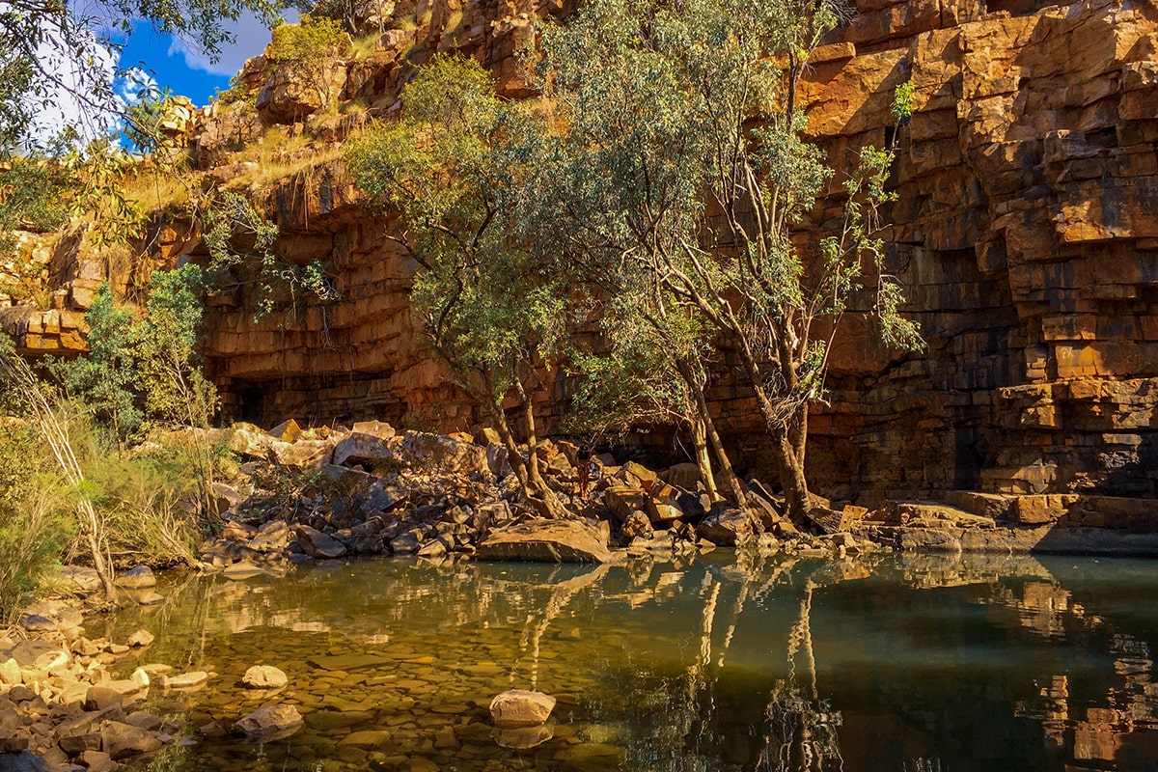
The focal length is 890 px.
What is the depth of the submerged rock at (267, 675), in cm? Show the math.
Endpoints: (241, 679), (288, 680)
Actual span ≈ 37.7 cm
Span in the image = √((288 − 241)² + (680 − 679)²) = 47 px
Depth = focal length × actual span ÷ span in the image = 890 × 37.7 ÷ 47 = 713.9 cm
